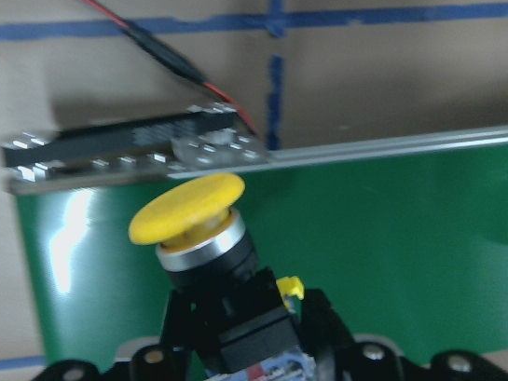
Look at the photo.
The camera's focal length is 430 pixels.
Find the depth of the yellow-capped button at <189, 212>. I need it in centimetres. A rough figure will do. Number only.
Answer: 14
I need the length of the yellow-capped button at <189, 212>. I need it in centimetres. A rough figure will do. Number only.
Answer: 4
